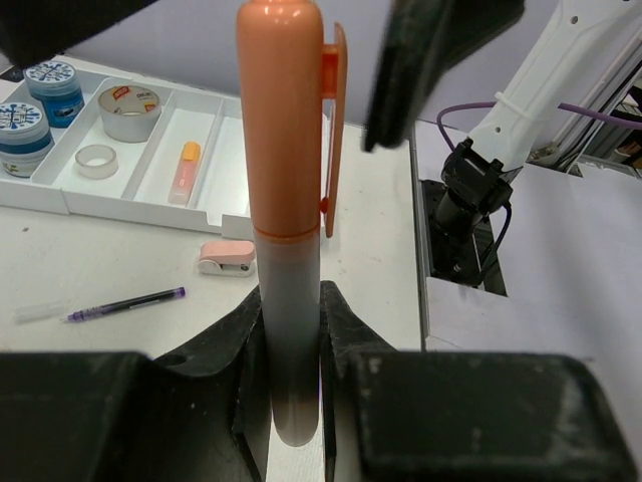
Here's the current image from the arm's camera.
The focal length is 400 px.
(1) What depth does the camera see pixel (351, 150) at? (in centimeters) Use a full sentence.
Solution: Pixel (351, 150) lies at roughly 68.6 cm from the camera.
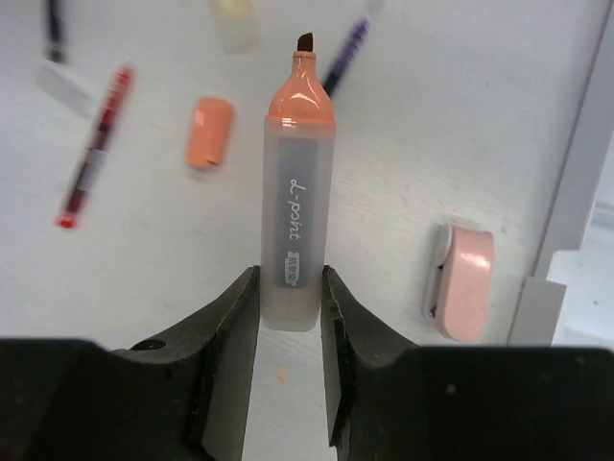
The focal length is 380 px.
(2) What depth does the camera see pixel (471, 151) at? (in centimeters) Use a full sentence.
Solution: Pixel (471, 151) lies at roughly 23.6 cm from the camera.
